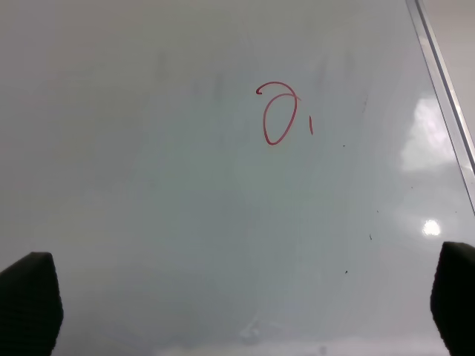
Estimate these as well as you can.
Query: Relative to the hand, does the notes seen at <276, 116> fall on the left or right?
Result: right
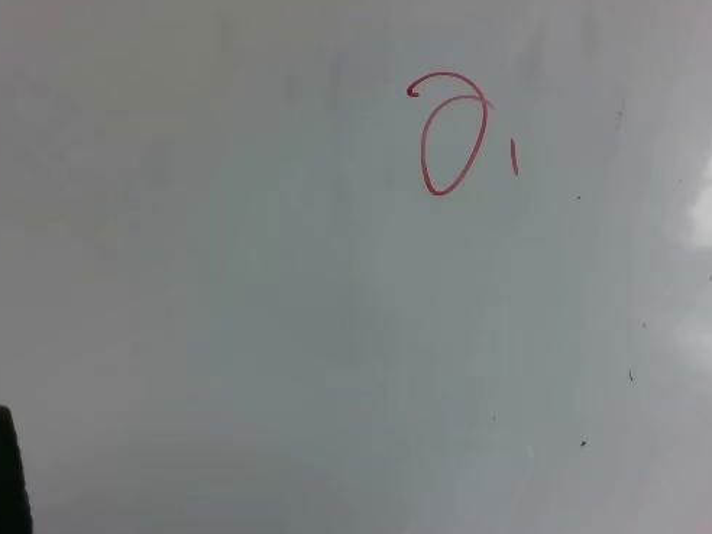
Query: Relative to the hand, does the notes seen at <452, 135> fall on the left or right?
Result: right
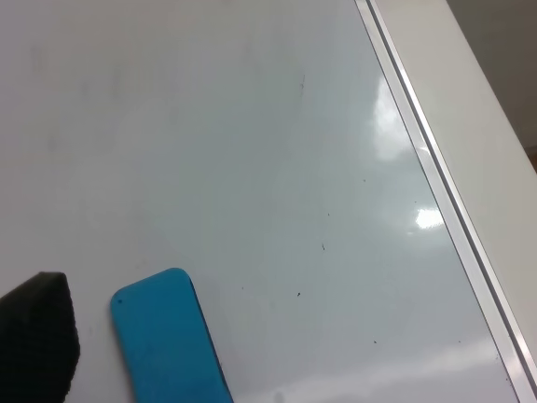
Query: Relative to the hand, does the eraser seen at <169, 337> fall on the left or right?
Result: left
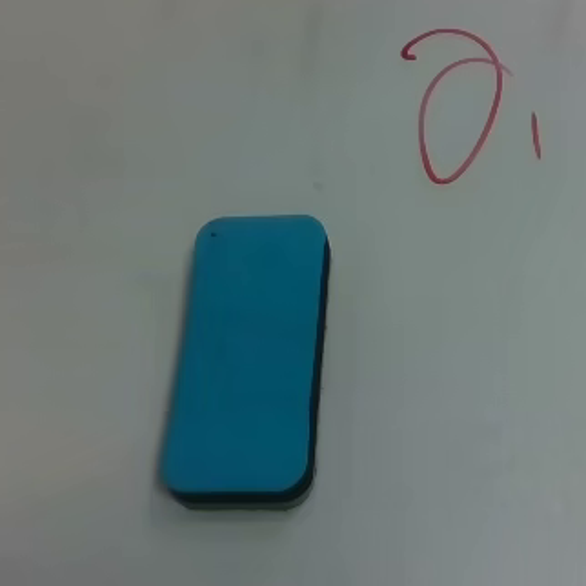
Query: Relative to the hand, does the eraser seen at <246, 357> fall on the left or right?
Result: left
